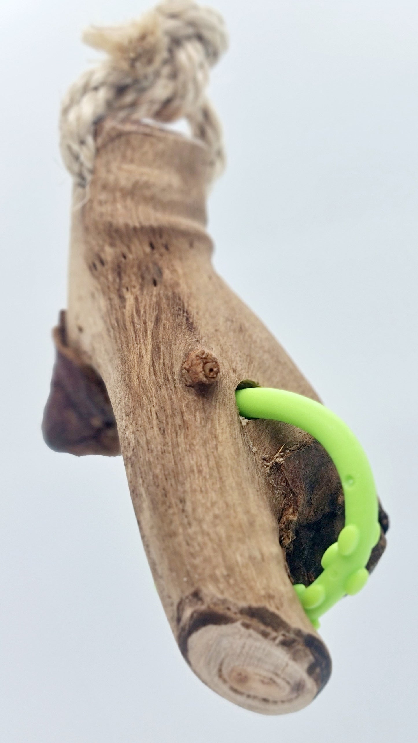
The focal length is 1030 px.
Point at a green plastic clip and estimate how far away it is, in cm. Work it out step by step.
Position in the image: (354, 489)
Edges: (298, 396), (356, 592)
Size in pixels = √((356 - 298)² + (592 - 396)²) = 204 px
Real size ≈ 4.6 cm
Depth = focal length · real size / size in pixels = 1030 · 4.6 / 204 = 23.2 cm
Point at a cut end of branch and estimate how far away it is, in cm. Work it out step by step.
Position in the image: (252, 655)
Edges: (182, 623), (321, 688)
Size in pixels = √((321 - 182)² + (688 - 623)²) = 153 px
Real size ≈ 3.3 cm
Depth = focal length · real size / size in pixels = 1030 · 3.3 / 153 = 22.2 cm
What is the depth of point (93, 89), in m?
0.32
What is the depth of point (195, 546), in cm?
22.9
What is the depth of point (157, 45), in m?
0.32
